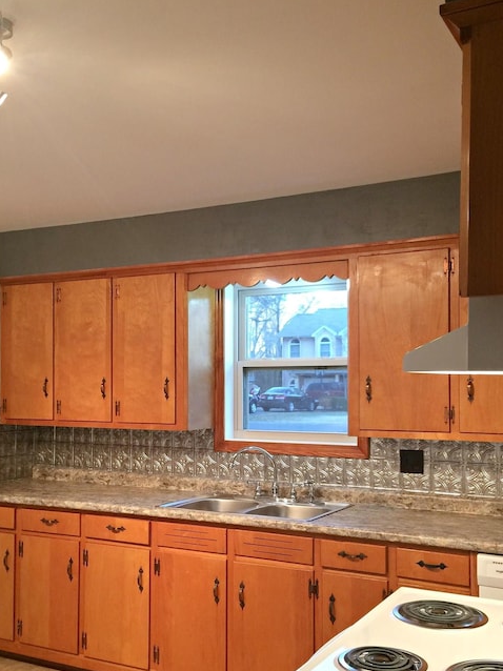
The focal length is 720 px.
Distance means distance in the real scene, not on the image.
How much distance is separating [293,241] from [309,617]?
6.19 ft

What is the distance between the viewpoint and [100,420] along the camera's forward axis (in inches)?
171

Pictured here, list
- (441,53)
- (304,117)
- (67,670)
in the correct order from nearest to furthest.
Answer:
1. (441,53)
2. (304,117)
3. (67,670)

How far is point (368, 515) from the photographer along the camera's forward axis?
3469mm

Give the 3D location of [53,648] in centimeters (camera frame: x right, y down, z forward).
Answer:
(-113, 179, 399)

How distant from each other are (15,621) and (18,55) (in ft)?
10.7

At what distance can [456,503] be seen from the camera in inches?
140

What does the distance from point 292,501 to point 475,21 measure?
9.49 ft

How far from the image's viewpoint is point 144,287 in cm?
423

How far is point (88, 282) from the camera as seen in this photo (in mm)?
4437

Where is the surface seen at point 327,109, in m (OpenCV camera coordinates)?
(0.28, -0.83, 2.71)

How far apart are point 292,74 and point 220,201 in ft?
5.19

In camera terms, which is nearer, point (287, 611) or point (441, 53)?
point (441, 53)

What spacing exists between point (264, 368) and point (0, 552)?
1.94 metres

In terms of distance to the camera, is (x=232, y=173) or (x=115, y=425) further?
(x=115, y=425)

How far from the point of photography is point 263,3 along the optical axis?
1966 millimetres

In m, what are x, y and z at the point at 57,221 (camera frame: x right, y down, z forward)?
(-1.19, -0.70, 4.44)

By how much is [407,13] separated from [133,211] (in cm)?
244

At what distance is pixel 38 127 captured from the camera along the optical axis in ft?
9.33

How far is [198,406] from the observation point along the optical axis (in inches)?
165

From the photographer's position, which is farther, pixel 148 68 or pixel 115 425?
pixel 115 425

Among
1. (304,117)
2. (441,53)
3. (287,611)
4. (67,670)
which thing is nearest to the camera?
(441,53)

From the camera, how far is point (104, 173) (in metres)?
3.45
